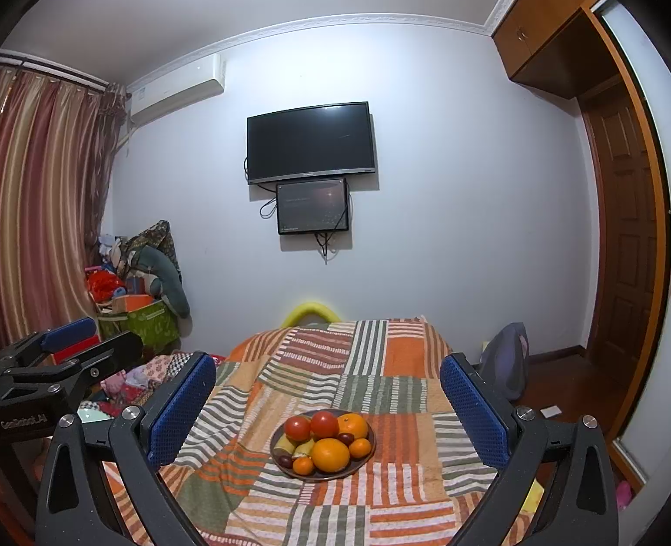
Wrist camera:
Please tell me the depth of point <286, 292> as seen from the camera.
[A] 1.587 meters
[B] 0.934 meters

A

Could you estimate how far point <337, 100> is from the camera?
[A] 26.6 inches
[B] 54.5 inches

B

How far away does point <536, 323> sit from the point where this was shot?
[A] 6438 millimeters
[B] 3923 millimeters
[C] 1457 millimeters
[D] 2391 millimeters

C

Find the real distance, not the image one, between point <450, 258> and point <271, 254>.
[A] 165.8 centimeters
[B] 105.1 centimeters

B

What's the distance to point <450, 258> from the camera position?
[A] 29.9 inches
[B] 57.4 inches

B

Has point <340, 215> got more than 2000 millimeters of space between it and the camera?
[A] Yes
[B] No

B

